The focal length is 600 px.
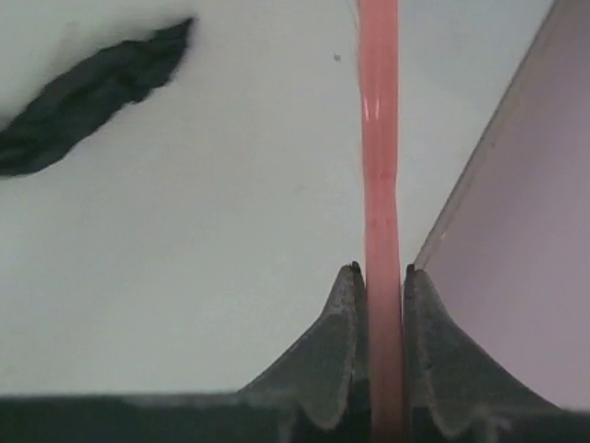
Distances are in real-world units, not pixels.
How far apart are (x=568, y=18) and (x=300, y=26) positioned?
0.706 feet

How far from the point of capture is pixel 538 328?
1.187ft

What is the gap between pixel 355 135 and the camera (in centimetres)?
36.0

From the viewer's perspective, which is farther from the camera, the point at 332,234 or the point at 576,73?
the point at 576,73

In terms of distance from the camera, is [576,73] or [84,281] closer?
[84,281]

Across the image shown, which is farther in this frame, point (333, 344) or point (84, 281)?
point (84, 281)

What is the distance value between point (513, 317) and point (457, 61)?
0.173 meters

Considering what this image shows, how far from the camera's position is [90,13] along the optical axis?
0.286m

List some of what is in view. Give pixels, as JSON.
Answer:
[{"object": "pink brush", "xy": [378, 85]}]

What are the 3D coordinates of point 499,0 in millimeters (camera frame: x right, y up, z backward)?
(133, 145, -369)

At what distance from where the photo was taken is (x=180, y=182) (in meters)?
0.327

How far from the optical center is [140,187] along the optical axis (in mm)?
320

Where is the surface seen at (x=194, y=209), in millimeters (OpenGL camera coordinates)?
(-53, 6, -335)

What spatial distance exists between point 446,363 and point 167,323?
282 mm

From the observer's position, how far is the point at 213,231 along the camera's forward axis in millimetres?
344

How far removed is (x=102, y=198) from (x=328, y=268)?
0.462ft

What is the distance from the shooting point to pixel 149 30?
0.297m

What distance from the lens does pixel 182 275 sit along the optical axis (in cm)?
34.5
